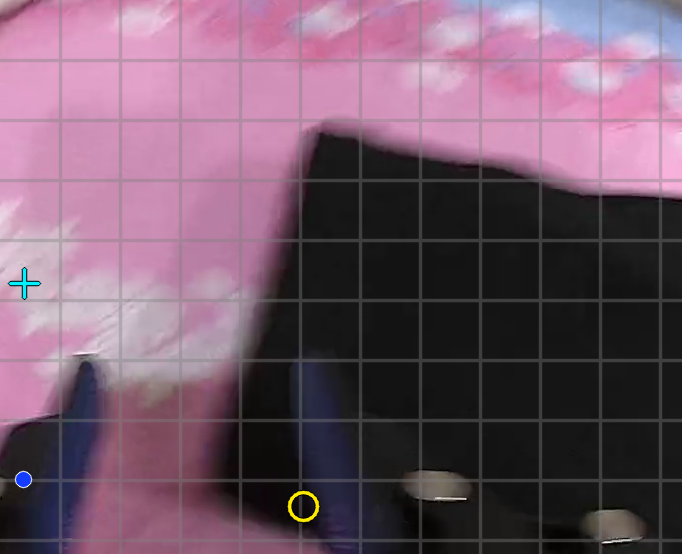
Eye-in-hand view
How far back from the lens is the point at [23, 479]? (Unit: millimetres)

From where the picture was taken, the point at [23, 479] is about 75 mm away.

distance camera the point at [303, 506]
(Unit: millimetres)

The scene depth at the point at [303, 506] is 186 mm.

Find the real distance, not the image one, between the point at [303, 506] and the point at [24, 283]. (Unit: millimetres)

Measured point to point, the point at [303, 506] and the point at [24, 283] are 149 mm apart.

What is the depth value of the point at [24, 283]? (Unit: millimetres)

Seen from the camera, the point at [24, 283] lies at a depth of 234 mm.

